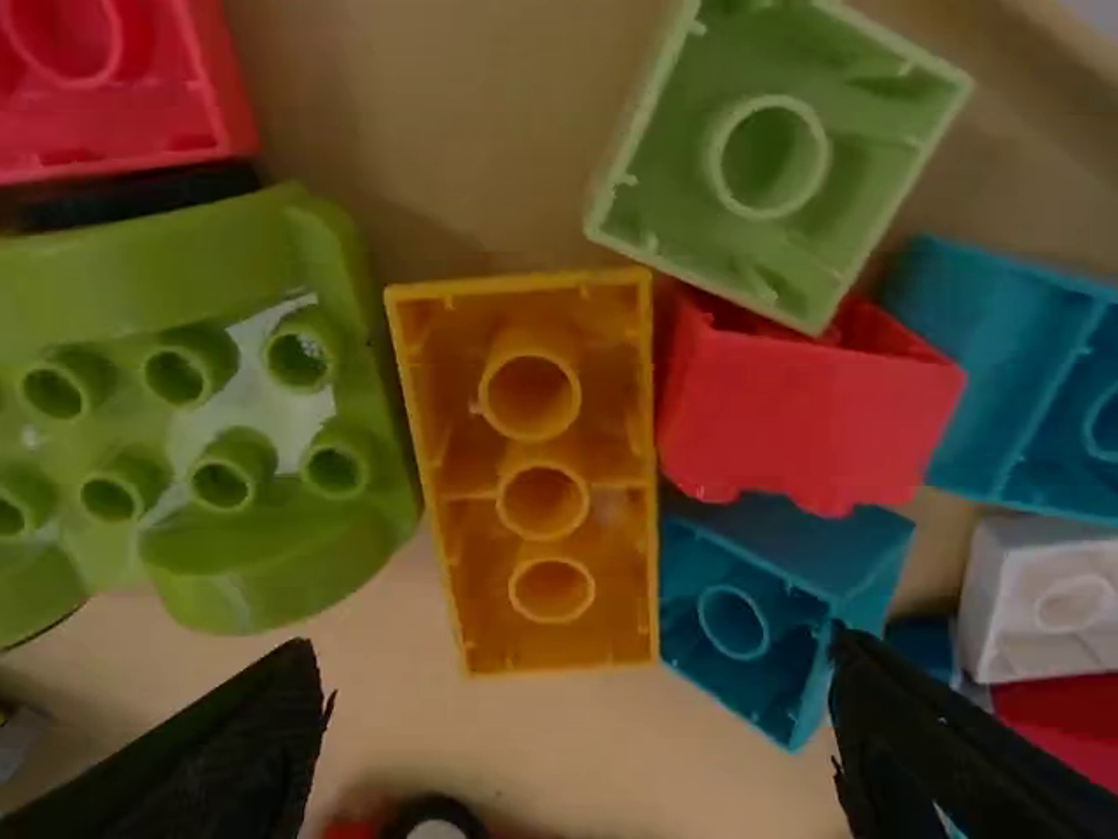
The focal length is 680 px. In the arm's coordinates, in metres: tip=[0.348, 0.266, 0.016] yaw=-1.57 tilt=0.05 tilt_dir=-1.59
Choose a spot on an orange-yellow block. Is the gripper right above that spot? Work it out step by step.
Orange-yellow block: pixel (544, 474)
Spot straight below the gripper: (572, 607)
Gap right in the picture ≈ -0.004 m
Gap up in the picture ≈ 0.020 m
Picture right, in the arm's axes = (cos(yaw), sin(yaw)) = (cos(-1.57), sin(-1.57)) = (0.001, -1.000)
Picture up, in the arm's axes = (-sin(yaw), cos(yaw)) = (1.000, 0.001)
Move = gap right × picture right + gap up × picture up = -0.004 × (0.001, -1.000) + 0.020 × (1.000, 0.001) = (0.020, 0.004) m
Target = tip + move = (0.348, 0.266) + (0.020, 0.004) = (0.368, 0.270) m
Length of the move = √(0.020² + 0.004²) = 0.02040 m
Lined up (within 0.02 m)? 0.02040 ≥ 0.02, so no
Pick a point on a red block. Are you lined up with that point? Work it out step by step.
Red block: pixel (795, 411)
Spot straight below the gripper: (572, 607)
Gap right in the picture ≈ 0.027 m
Gap up in the picture ≈ 0.037 m
Picture right, in the arm's axes = (cos(yaw), sin(yaw)) = (cos(-1.57), sin(-1.57)) = (0.001, -1.000)
Picture up, in the arm's axes = (-sin(yaw), cos(yaw)) = (1.000, 0.001)
Move = gap right × picture right + gap up × picture up = 0.027 × (0.001, -1.000) + 0.037 × (1.000, 0.001) = (0.037, -0.027) m
Target = tip + move = (0.348, 0.266) + (0.037, -0.027) = (0.385, 0.239) m
Length of the move = √(0.037² + (-0.027)²) = 0.046 m
Lined up (within 0.02 m)? 0.046 ≥ 0.02, so no
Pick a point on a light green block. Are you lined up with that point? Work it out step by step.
Light green block: pixel (778, 158)
Spot straight below the gripper: (572, 607)
Gap right in the picture ≈ 0.026 m
Gap up in the picture ≈ 0.065 m
Picture right, in the arm's axes = (cos(yaw), sin(yaw)) = (cos(-1.57), sin(-1.57)) = (0.001, -1.000)
Picture up, in the arm's axes = (-sin(yaw), cos(yaw)) = (1.000, 0.001)
Move = gap right × picture right + gap up × picture up = 0.026 × (0.001, -1.000) + 0.065 × (1.000, 0.001) = (0.065, -0.026) m
Target = tip + move = (0.348, 0.266) + (0.065, -0.026) = (0.413, 0.240) m
Length of the move = √(0.065² + (-0.026)²) = 0.070 m
Lined up (within 0.02 m)? 0.070 ≥ 0.02, so no
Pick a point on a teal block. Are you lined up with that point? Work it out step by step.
Teal block: pixel (743, 596)
Spot straight below the gripper: (572, 607)
Gap right in the picture ≈ 0.030 m
Gap up in the picture ≈ -0.005 m
Picture right, in the arm's axes = (cos(yaw), sin(yaw)) = (cos(-1.57), sin(-1.57)) = (0.001, -1.000)
Picture up, in the arm's axes = (-sin(yaw), cos(yaw)) = (1.000, 0.001)
Move = gap right × picture right + gap up × picture up = 0.030 × (0.001, -1.000) + (-0.005) × (1.000, 0.001) = (-0.005, -0.030) m
Target = tip + move = (0.348, 0.266) + (-0.005, -0.030) = (0.343, 0.236) m
Length of the move = √((-0.005)² + (-0.030)²) = 0.030 m
Lined up (within 0.02 m)? 0.030 ≥ 0.02, so no
